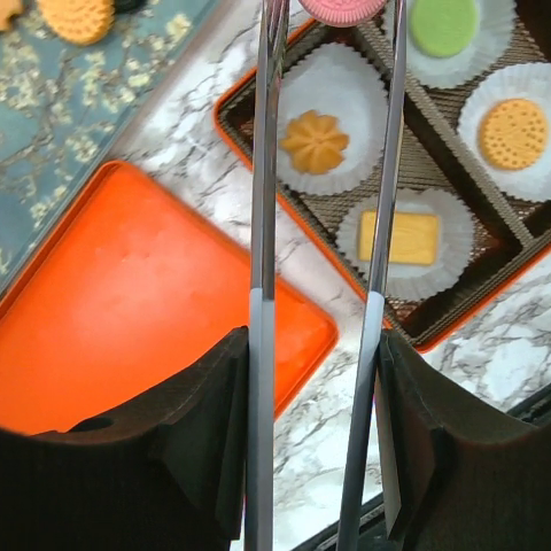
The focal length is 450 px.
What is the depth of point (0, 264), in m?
0.311
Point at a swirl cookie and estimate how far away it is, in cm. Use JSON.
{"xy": [82, 22], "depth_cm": 27.3}
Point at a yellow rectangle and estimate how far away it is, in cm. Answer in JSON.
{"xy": [416, 232], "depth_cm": 31.7}
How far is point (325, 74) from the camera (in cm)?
29.9
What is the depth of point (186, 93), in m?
0.306
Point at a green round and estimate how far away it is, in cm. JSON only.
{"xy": [443, 25], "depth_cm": 29.7}
